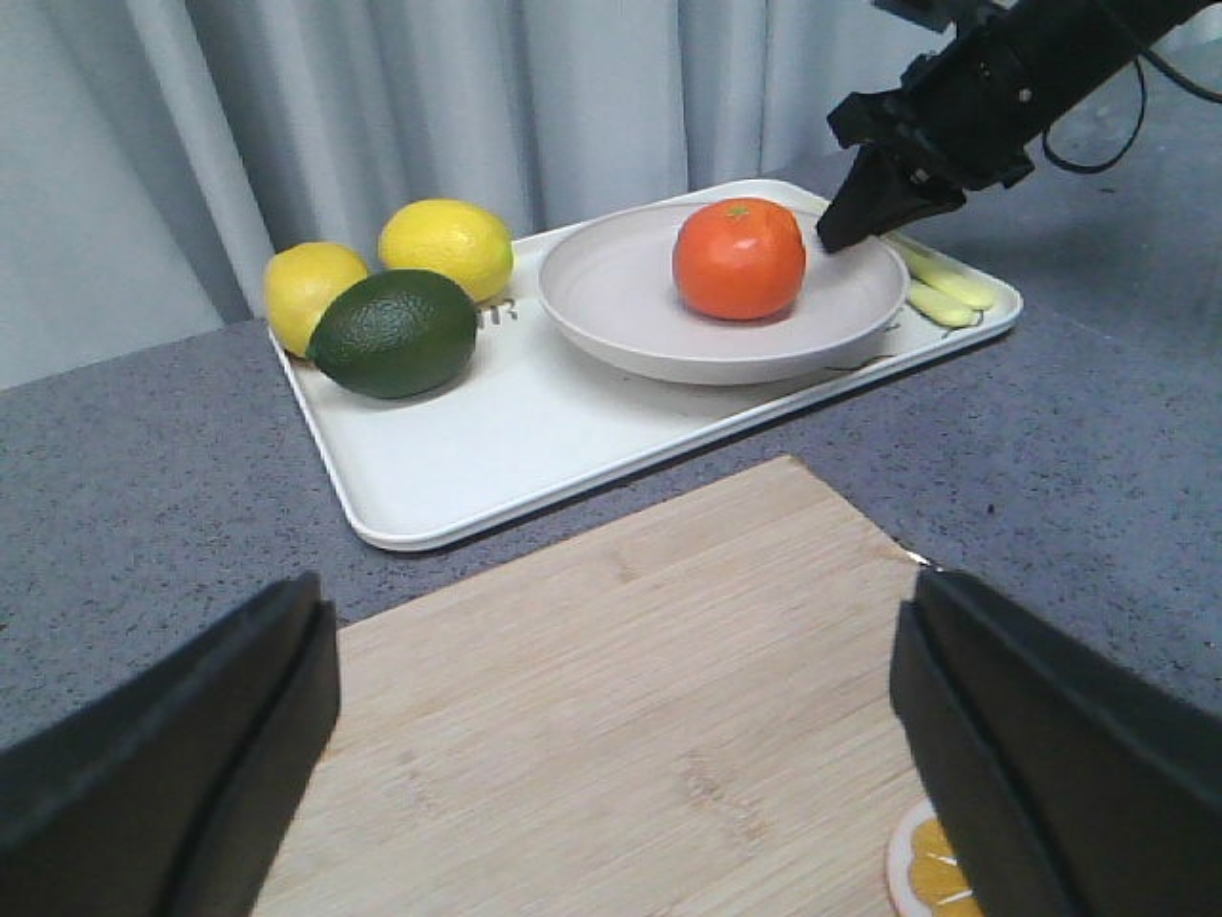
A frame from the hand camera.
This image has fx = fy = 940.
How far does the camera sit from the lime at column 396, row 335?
About 47.1 cm from the camera.
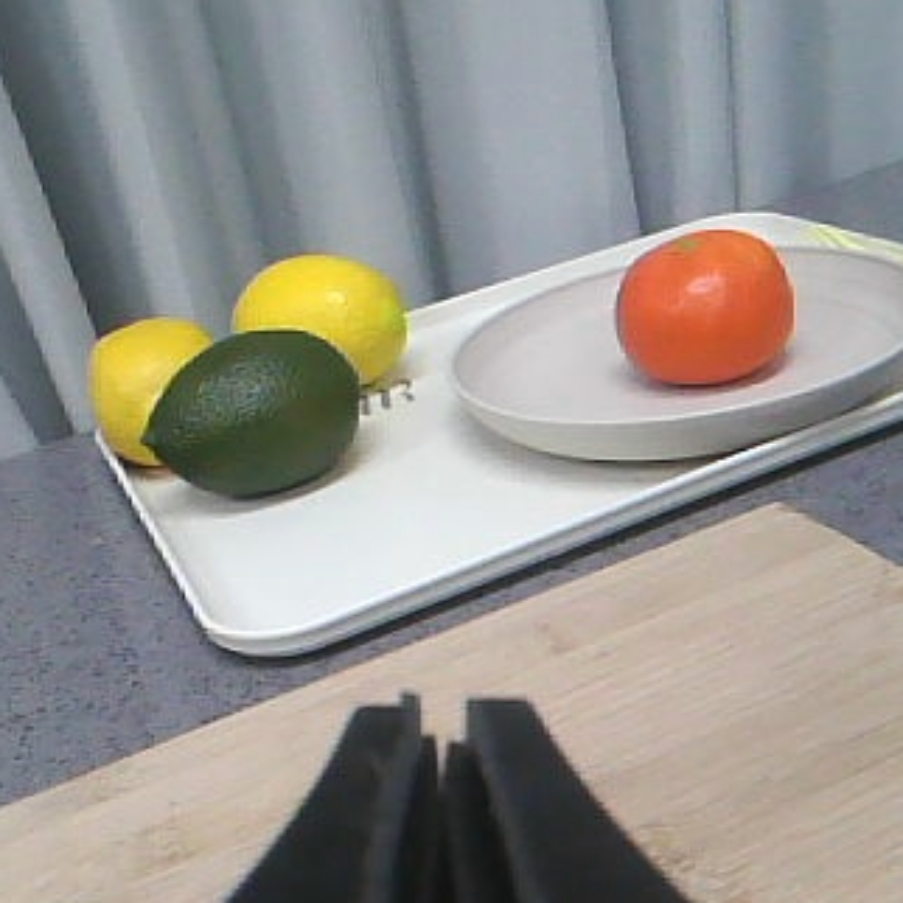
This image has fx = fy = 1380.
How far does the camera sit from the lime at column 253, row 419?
About 53.4 cm from the camera.
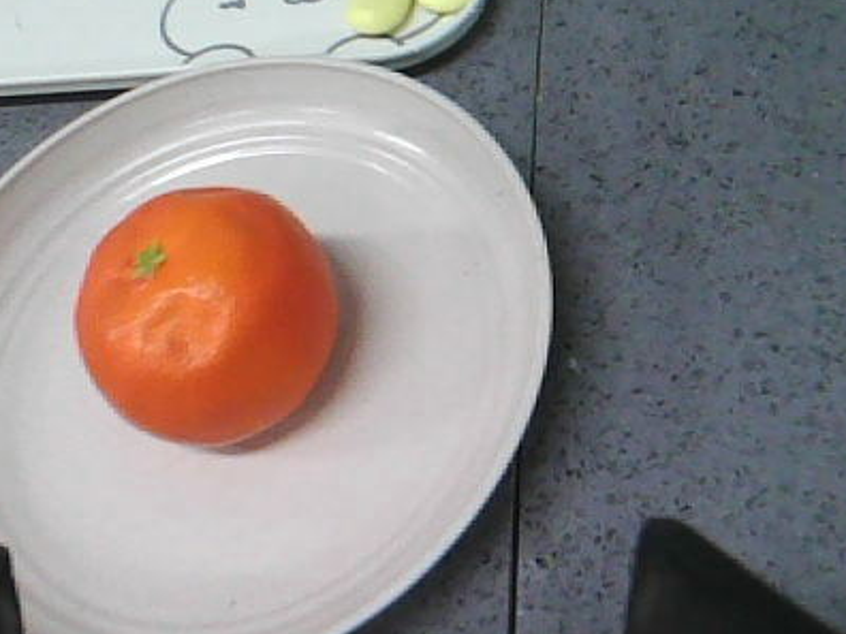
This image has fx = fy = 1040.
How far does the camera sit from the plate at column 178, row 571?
About 27.8 cm from the camera.
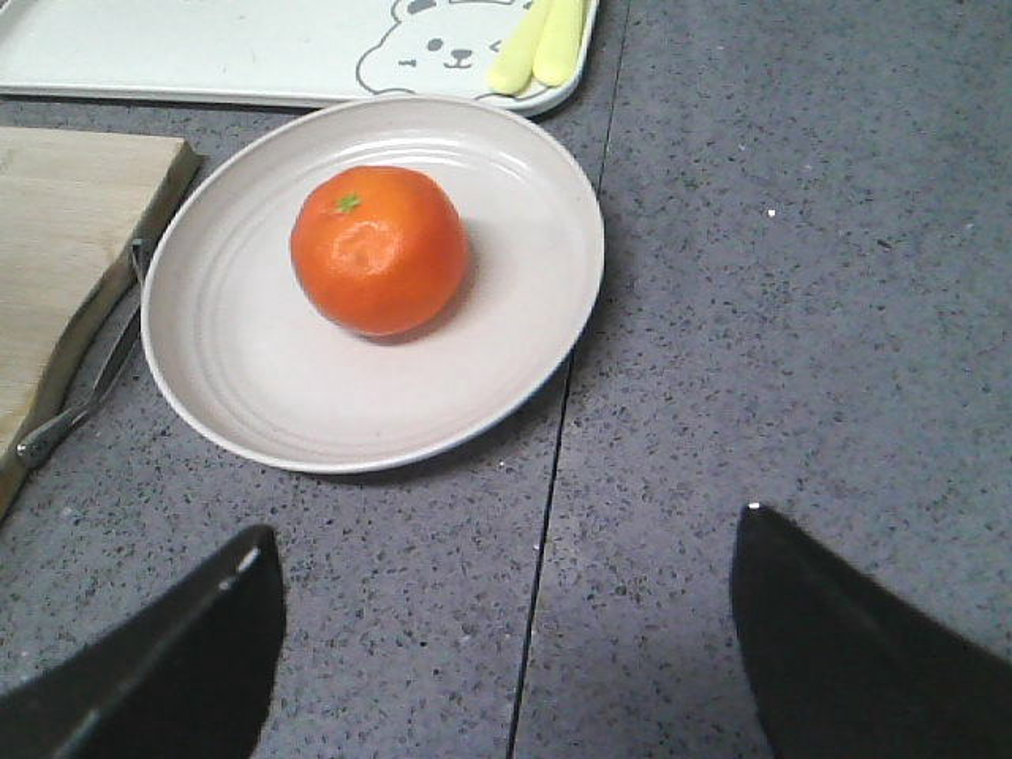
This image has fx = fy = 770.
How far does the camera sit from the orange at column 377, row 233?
About 28.9 cm from the camera.
